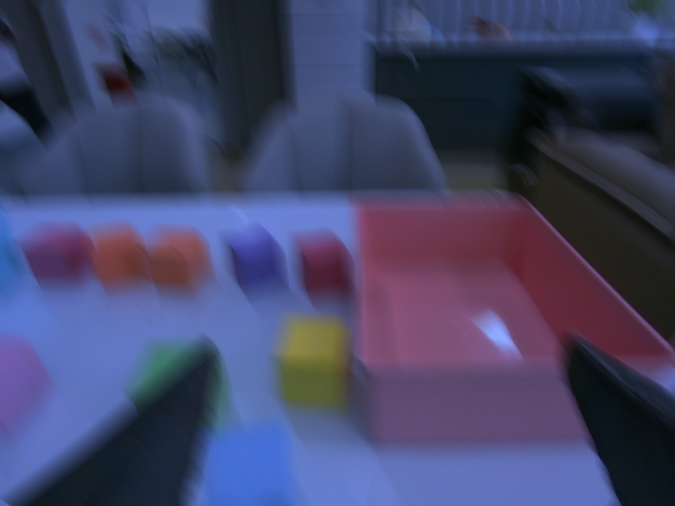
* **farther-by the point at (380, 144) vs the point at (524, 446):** 66.1 cm
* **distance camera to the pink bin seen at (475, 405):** 33.3 cm
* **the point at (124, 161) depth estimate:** 106.1 cm
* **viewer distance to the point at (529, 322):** 51.3 cm
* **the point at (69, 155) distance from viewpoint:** 103.7 cm
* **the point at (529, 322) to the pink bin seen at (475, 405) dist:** 22.3 cm
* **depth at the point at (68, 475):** 6.3 cm
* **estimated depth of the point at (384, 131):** 102.5 cm
